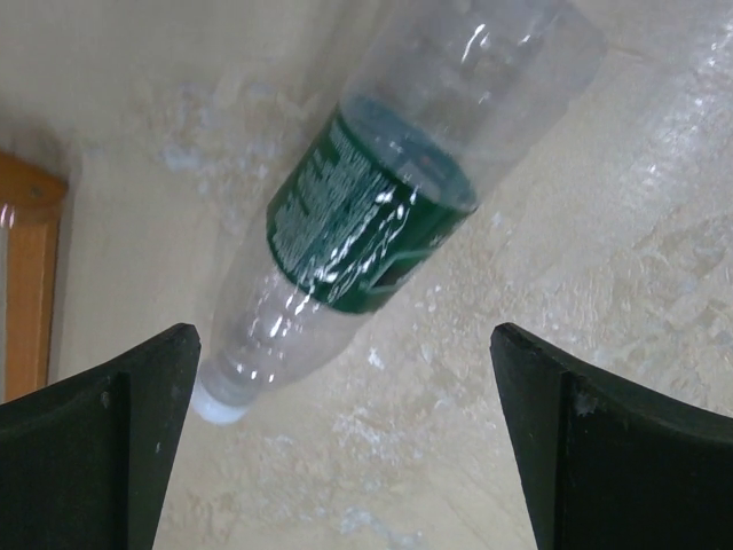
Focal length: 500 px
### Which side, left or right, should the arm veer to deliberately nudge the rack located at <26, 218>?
left

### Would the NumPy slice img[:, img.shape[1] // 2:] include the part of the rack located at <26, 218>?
no

